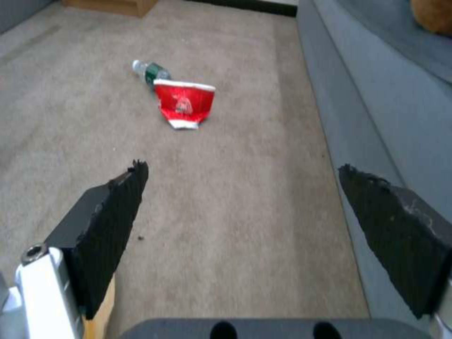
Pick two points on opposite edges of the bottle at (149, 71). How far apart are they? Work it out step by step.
Real size ≈ 5.4 cm
Edge pixels: (144, 77), (157, 64)
Size in the image = √((157 − 144)² + (77 − 64)²) = 18 px
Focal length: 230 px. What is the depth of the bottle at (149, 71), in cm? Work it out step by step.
Depth = focal length × real size / size in the image = 230 × 5.4 / 18 = 69.0 cm
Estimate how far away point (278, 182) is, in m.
0.57
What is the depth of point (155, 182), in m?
0.54
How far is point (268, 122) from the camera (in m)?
0.72
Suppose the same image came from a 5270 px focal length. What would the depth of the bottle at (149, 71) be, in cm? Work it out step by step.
Depth = focal length × real size / size in the image = 5270 × 5.4 / 18 = 1581.0 cm
